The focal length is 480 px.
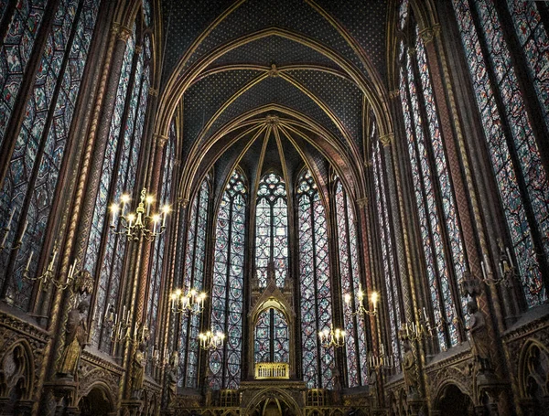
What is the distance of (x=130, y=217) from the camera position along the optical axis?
877 centimetres

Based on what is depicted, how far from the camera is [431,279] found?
14430mm

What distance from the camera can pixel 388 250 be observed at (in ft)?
61.5

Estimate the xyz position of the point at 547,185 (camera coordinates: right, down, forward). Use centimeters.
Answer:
(498, -42, 869)

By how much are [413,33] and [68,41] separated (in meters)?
11.6

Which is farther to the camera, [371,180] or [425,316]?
[371,180]

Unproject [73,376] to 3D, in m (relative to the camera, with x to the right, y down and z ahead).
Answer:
(-4.04, 3.39, 9.59)

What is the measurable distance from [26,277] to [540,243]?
9.67 meters

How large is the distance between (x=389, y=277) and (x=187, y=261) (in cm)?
1030

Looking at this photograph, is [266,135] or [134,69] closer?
[134,69]

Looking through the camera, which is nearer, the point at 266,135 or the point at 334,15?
the point at 334,15

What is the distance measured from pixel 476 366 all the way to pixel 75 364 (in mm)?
8165

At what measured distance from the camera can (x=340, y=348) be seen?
936 inches

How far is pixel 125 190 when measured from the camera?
14.7 metres

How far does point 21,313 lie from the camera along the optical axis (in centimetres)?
871

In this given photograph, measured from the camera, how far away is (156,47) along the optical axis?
18.1 meters

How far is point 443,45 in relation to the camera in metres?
13.4

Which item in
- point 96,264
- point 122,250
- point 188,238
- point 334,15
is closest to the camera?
point 96,264

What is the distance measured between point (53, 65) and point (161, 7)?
8905mm

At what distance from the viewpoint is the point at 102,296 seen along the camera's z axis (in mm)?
12992

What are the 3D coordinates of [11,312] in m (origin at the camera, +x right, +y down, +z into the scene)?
(-4.51, 1.79, 8.16)

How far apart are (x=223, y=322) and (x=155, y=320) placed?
7.02 meters

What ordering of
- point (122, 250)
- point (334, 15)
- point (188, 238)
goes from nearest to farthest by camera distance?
point (122, 250) < point (334, 15) < point (188, 238)
